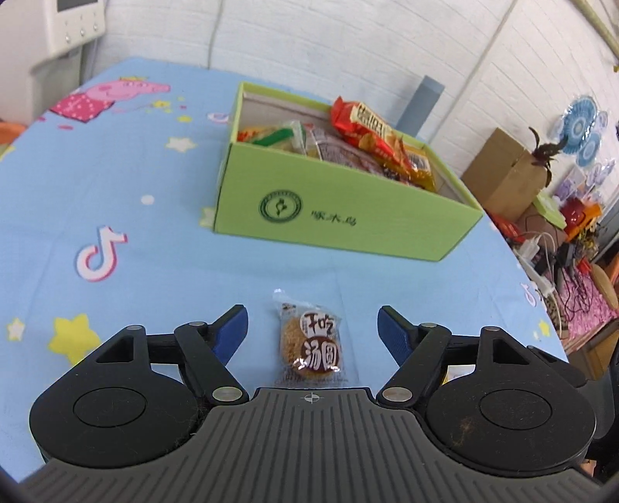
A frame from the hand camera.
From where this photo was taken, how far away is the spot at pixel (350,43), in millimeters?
572 mm

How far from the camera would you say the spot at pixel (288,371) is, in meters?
0.184 m

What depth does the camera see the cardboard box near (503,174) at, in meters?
0.768 m

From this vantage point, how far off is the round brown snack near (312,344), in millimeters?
180 mm

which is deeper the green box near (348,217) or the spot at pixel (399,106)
the spot at pixel (399,106)

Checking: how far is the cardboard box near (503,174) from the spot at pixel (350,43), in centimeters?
61.2 cm

